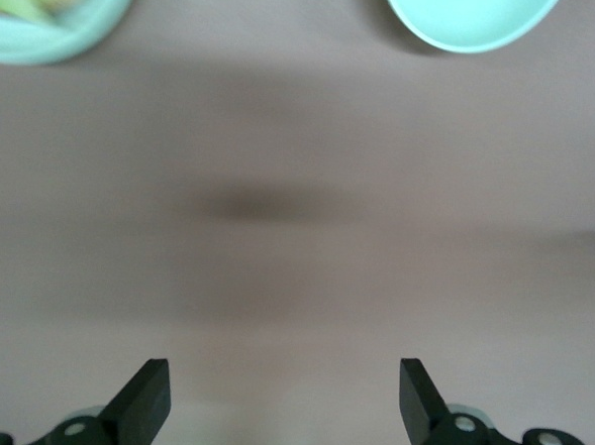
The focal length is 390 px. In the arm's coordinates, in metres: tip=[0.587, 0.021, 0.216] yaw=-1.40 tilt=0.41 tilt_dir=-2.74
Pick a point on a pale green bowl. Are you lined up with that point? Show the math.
Pale green bowl: at (463, 12)
Spot straight below the gripper: (273, 175)
Gap right in the image ≈ 0.153 m
Gap up in the image ≈ 0.130 m
Image right, in the arm's axes = (cos(yaw), sin(yaw)) = (cos(-1.40), sin(-1.40)) = (0.170, -0.985)
Image up, in the arm's axes = (-sin(yaw), cos(yaw)) = (0.985, 0.170)
Move = gap right · image right + gap up · image up = 0.153 · (0.170, -0.985) + 0.130 · (0.985, 0.170) = (0.154, -0.129) m
Goal = tip + move = (0.587, 0.021) + (0.154, -0.129) = (0.741, -0.108) m
Length of the move = √(0.154² + (-0.129)²) = 0.201 m
Lined up (within 0.02 m)? 0.201 ≥ 0.02, so no
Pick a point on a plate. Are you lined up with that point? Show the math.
Plate: at (14, 40)
Spot straight below the gripper: (273, 175)
Gap right in the image ≈ -0.177 m
Gap up in the image ≈ 0.119 m
Image right, in the arm's axes = (cos(yaw), sin(yaw)) = (cos(-1.40), sin(-1.40)) = (0.170, -0.985)
Image up, in the arm's axes = (-sin(yaw), cos(yaw)) = (0.985, 0.170)
Move = gap right · image right + gap up · image up = -0.177 · (0.170, -0.985) + 0.119 · (0.985, 0.170) = (0.087, 0.195) m
Goal = tip + move = (0.587, 0.021) + (0.087, 0.195) = (0.674, 0.216) m
Length of the move = √(0.087² + 0.195²) = 0.214 m
Lined up (within 0.02 m)? 0.214 ≥ 0.02, so no
